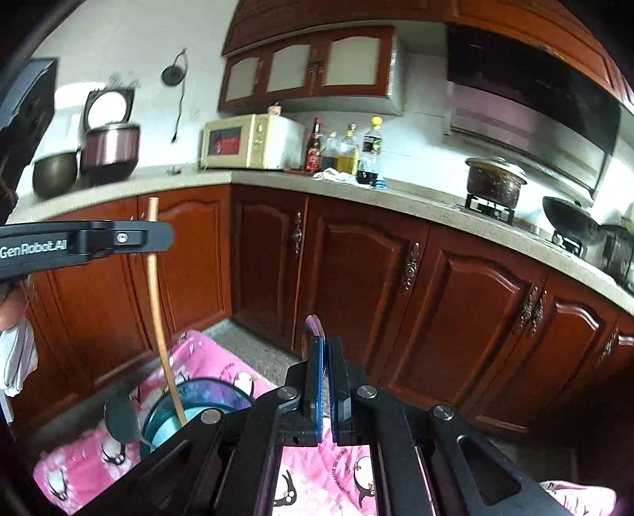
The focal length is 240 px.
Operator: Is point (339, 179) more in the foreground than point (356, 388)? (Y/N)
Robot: N.
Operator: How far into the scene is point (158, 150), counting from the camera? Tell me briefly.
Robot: The scene depth at point (158, 150) is 0.990 m.
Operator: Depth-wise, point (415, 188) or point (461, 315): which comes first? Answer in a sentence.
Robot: Of point (461, 315) and point (415, 188), the one nearer the lens is point (461, 315).
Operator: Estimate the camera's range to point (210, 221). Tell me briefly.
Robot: The camera sees point (210, 221) at a depth of 0.921 m.
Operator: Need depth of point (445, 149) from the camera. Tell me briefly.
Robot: The distance from the camera to point (445, 149) is 0.947 m.
